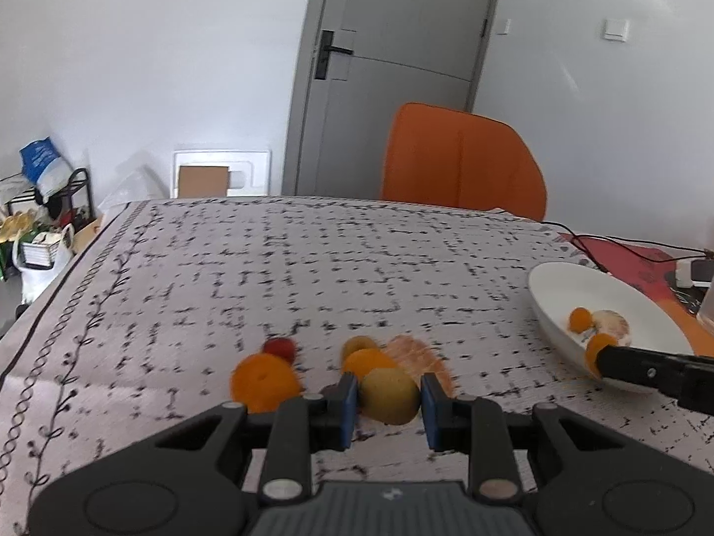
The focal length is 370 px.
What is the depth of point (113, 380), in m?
0.188
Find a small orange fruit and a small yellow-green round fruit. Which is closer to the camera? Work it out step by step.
Small orange fruit: at (264, 380), depth ≈ 18.9 cm
Small yellow-green round fruit: at (388, 393), depth ≈ 13.7 cm
Compare the depths: 13.7 < 18.9
Closer: small yellow-green round fruit
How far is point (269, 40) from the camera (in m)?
1.246
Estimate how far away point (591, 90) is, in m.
0.978
